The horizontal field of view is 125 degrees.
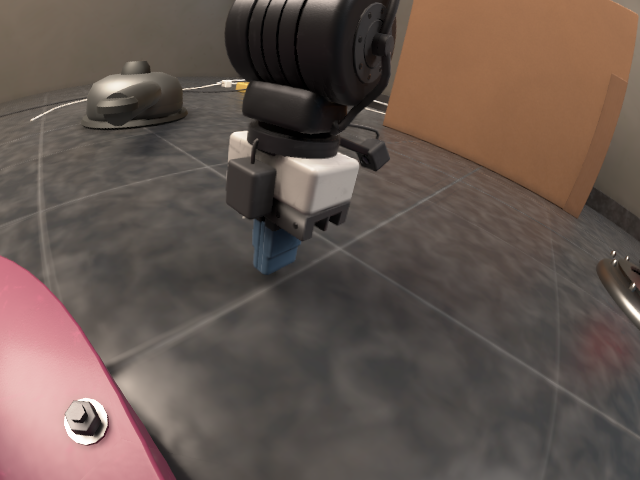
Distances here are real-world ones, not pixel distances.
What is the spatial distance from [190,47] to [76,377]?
323.3cm

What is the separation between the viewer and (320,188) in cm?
18.6

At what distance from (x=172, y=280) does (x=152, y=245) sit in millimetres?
64

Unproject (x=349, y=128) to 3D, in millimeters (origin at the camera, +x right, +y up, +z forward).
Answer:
(113, 427, 1066)

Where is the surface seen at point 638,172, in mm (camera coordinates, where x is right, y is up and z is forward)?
(2035, 431, 1038)

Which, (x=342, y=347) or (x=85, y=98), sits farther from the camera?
(x=85, y=98)

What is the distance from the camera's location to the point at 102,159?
1.476 feet

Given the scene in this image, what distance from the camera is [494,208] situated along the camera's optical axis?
63.7cm

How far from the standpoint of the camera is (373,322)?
258mm

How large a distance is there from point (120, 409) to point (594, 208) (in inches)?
87.73

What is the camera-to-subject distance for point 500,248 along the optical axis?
450mm

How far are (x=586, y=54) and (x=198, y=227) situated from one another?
4.561ft

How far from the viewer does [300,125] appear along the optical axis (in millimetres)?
169

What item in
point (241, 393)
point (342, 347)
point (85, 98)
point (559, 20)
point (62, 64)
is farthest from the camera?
point (62, 64)

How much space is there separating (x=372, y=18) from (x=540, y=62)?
47.00 inches

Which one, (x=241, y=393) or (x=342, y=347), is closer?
(x=241, y=393)

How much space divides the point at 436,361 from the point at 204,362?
0.626 ft

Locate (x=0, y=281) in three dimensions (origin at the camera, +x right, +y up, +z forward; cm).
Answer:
(-25.0, -3.3, 13.0)

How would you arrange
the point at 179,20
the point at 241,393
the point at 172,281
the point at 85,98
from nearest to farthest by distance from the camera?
the point at 241,393, the point at 172,281, the point at 85,98, the point at 179,20

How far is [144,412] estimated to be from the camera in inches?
5.64

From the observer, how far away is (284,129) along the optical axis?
7.19 inches

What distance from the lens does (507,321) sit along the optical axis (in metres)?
0.289

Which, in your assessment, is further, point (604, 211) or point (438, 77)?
point (604, 211)
